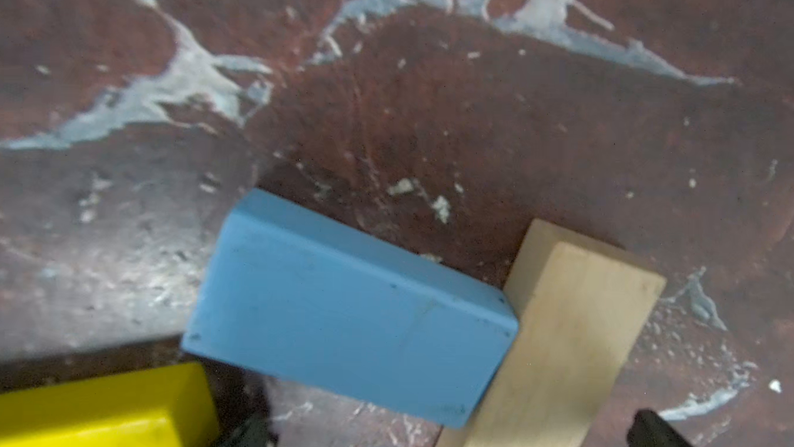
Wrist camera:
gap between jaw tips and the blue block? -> 4.4 cm
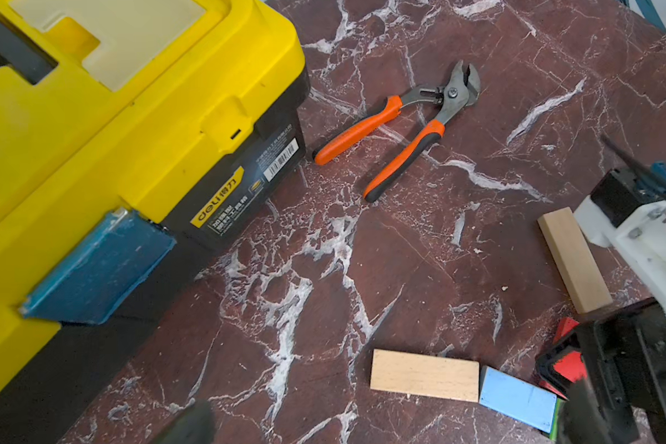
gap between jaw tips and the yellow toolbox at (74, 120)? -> 20.8 cm
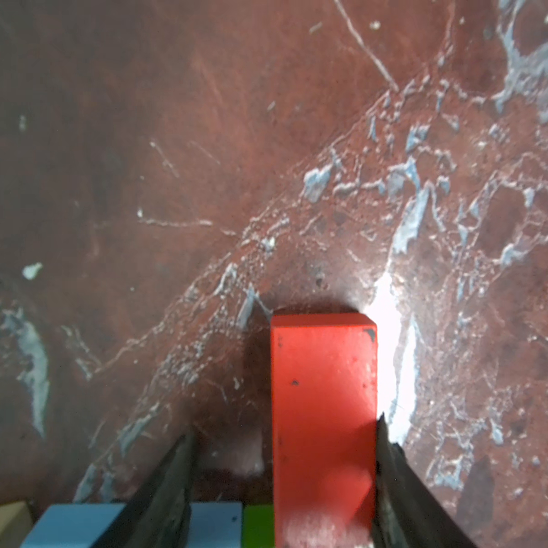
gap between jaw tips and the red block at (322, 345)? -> 3.8 cm
